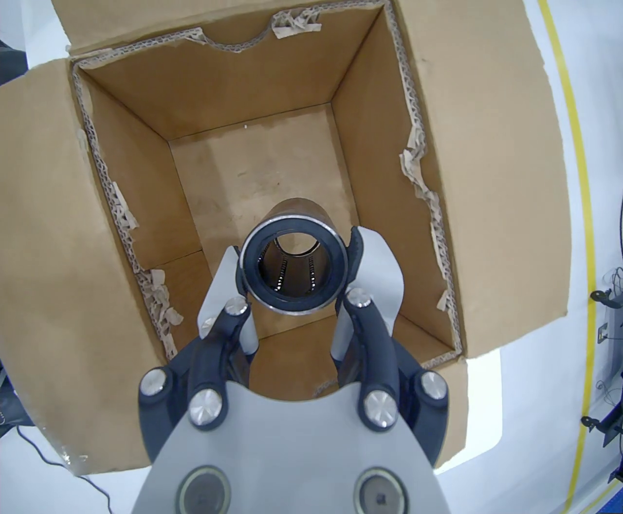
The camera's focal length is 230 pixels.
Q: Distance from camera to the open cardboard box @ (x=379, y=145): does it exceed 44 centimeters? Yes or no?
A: No
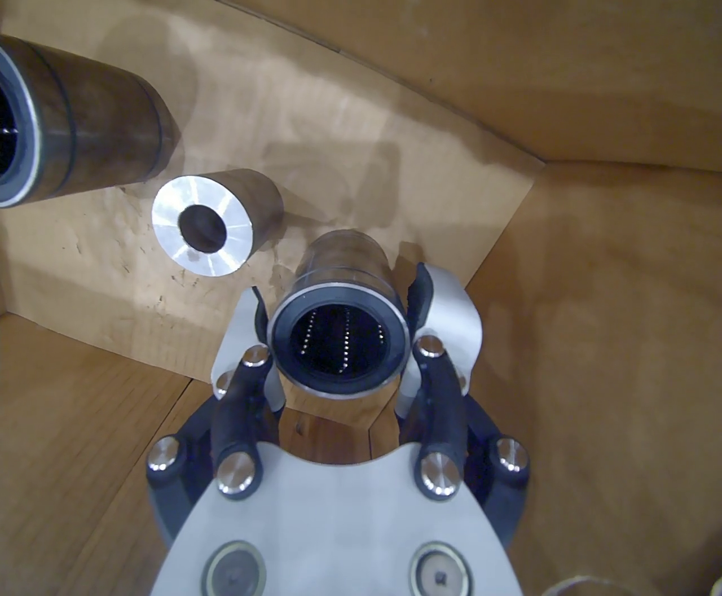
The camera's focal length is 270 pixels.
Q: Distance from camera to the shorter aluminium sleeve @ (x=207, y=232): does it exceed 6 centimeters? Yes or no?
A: Yes
